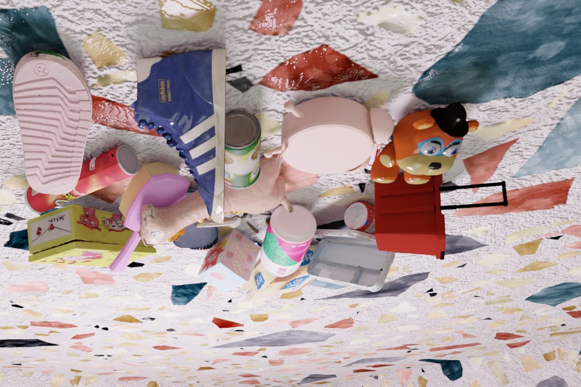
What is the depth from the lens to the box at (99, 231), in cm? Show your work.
Opposite edges: (28, 242), (155, 249)
Real size across the view ~ 23.9 cm
Apparent size = sqrt((155 - 28)**2 + (249 - 242)**2) = 127 px
Focal length ~ 530 px
Distance from the camera = focal length * real size / apparent size = 530 * 23.9 / 127 = 99.7 cm
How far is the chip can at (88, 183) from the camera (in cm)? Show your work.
Opposite edges: (26, 201), (137, 156)
Real size across the view ~ 19.5 cm
Apparent size = sqrt((137 - 26)**2 + (201 - 156)**2) = 120 px
Distance from the camera = focal length * real size / apparent size = 530 * 19.5 / 120 = 86.1 cm
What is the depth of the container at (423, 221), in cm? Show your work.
Opposite edges: (374, 200), (507, 205)
Real size across the view ~ 22.8 cm
Apparent size = sqrt((507 - 374)**2 + (205 - 200)**2) = 133 px
Distance from the camera = focal length * real size / apparent size = 530 * 22.8 / 133 = 90.9 cm
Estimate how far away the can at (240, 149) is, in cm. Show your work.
Opposite edges: (242, 110), (242, 188)
Real size across the view ~ 11.7 cm
Apparent size = 188 - 110 = 78 px
Distance from the camera = focal length * real size / apparent size = 530 * 11.7 / 78 = 79.5 cm
